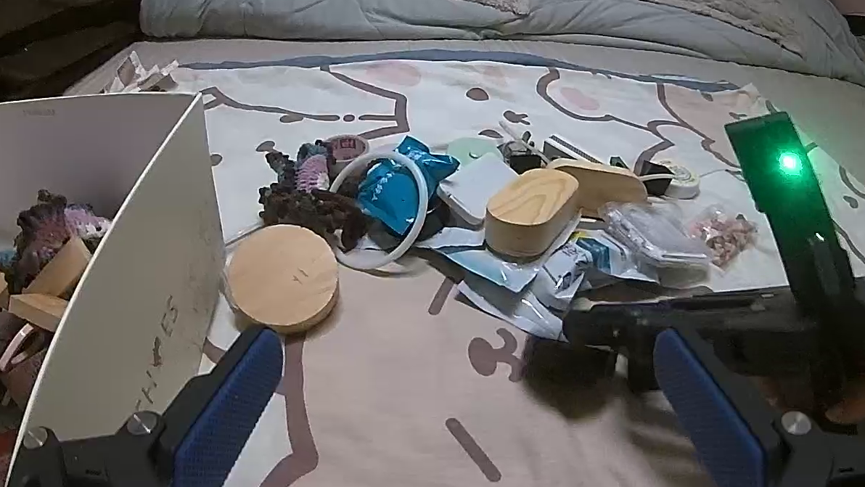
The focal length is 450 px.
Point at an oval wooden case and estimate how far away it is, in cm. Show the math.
Position in the image: (531, 209)
Opposite edges: (504, 189), (558, 234)
Size in pixels = √((558 - 504)² + (234 - 189)²) = 70 px
Physical size ≈ 4.7 cm
Distance = focal length × physical size / size in pixels = 450 × 4.7 / 70 = 30.2 cm
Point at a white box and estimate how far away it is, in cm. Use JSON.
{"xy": [132, 157], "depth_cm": 21.6}
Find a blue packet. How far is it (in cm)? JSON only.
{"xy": [386, 196], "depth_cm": 29.5}
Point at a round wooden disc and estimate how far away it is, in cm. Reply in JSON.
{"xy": [281, 274], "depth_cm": 23.9}
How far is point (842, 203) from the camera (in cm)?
37.9
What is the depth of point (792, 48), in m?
0.86
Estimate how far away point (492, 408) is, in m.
0.20
